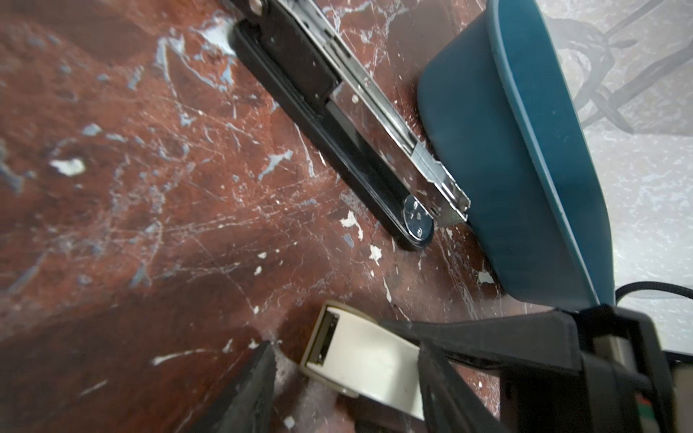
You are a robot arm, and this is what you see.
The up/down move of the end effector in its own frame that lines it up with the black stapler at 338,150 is 0.059 m up.
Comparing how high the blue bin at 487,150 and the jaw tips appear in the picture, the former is higher.
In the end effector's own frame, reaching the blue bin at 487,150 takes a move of 0.096 m right, 0.051 m up and 0.100 m forward.
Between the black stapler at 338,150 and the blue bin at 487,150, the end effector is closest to the black stapler.
